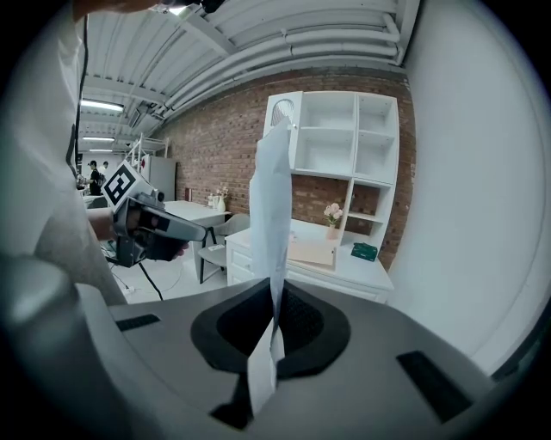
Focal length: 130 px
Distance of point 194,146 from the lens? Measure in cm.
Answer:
185.0
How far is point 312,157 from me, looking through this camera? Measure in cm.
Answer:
107.8
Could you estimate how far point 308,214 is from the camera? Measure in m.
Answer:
1.253
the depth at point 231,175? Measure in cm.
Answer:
158.6
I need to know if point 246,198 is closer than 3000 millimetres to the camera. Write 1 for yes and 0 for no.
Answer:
1
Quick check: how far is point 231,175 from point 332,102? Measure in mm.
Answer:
1359
